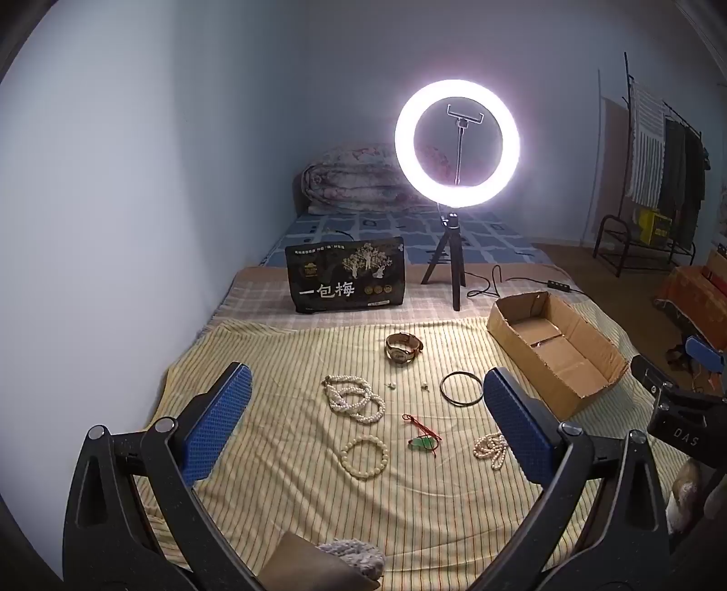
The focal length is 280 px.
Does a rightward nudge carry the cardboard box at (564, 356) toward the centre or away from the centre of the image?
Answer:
Away from the centre.
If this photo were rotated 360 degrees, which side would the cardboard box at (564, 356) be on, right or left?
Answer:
Right.
